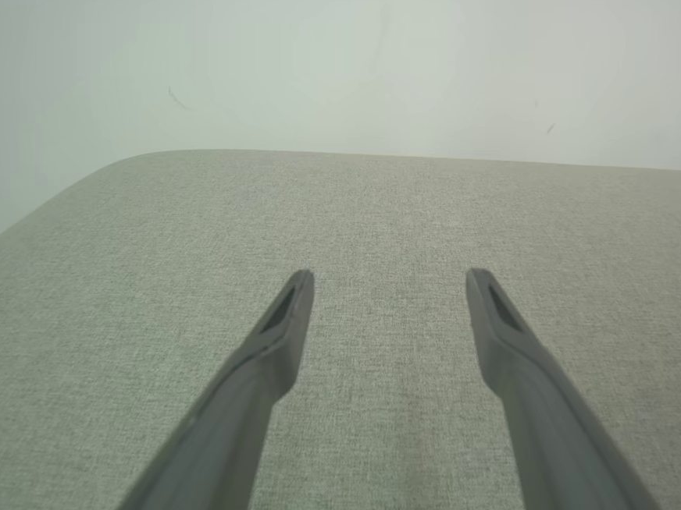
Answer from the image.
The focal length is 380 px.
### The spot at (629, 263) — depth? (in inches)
I'd say 10 inches.

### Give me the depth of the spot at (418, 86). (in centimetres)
Roughly 58 centimetres from the viewpoint.

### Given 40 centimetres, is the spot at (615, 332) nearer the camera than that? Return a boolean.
True

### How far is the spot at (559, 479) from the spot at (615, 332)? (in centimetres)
~19 centimetres

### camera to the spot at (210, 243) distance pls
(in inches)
11 inches or so.

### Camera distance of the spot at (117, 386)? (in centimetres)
Maybe 20 centimetres.

